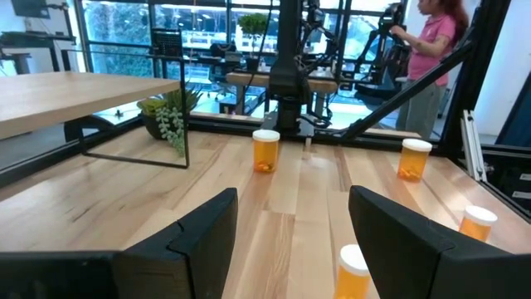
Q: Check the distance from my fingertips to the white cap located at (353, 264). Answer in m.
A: 0.116 m
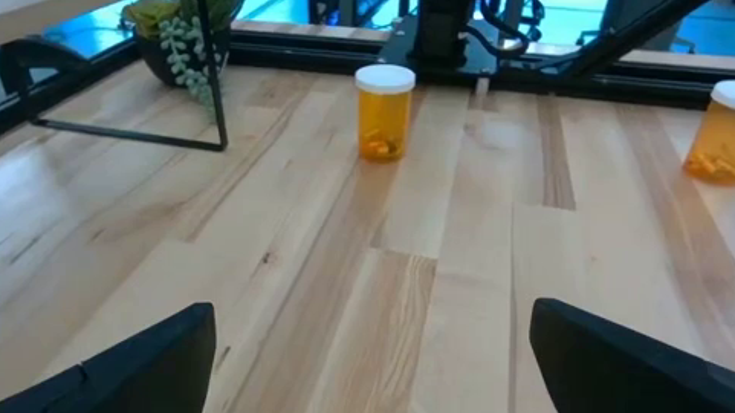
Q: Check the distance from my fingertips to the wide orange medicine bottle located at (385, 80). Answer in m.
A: 0.298 m
